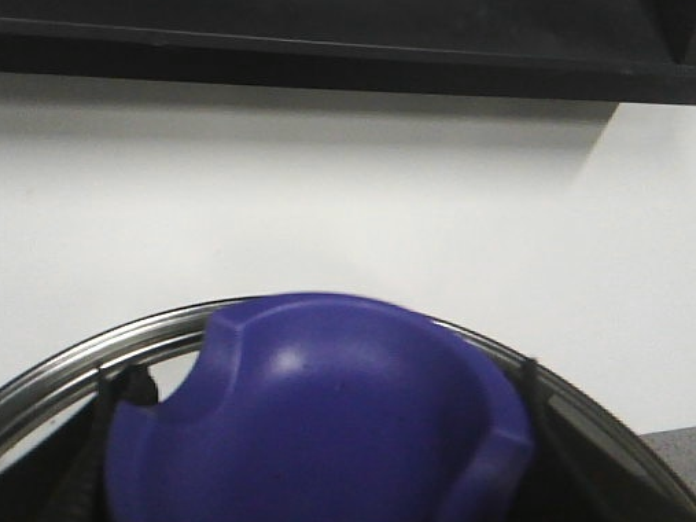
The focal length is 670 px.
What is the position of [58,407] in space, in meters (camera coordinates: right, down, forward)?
(-0.066, 0.033, 0.156)

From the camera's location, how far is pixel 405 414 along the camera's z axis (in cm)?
11.4

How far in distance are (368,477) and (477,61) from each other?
0.898ft

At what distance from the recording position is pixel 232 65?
0.997 feet

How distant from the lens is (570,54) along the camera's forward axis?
1.195 feet

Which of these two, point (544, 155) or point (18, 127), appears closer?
point (18, 127)

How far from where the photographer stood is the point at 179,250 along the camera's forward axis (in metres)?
0.394

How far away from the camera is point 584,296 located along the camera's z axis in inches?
20.32

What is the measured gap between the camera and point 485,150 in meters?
0.439

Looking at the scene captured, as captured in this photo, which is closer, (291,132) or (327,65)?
(327,65)

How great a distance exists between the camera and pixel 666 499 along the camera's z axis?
3.13 inches

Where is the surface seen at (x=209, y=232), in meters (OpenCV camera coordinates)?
(-0.082, -0.017, 0.396)

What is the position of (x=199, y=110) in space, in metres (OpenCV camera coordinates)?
(-0.082, -0.083, 0.367)

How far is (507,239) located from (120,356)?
0.349 meters

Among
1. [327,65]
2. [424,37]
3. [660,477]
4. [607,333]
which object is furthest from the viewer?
[607,333]

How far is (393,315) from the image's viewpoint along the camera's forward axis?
119mm

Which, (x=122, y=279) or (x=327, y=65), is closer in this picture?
(x=327, y=65)

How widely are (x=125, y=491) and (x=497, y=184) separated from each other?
394 millimetres

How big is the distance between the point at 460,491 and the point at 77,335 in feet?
1.128

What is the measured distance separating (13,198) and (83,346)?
0.224 meters

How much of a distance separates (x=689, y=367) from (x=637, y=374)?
5.4cm

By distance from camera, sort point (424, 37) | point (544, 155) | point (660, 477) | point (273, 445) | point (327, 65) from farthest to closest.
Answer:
point (544, 155), point (424, 37), point (327, 65), point (660, 477), point (273, 445)

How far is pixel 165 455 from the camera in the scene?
0.096 metres
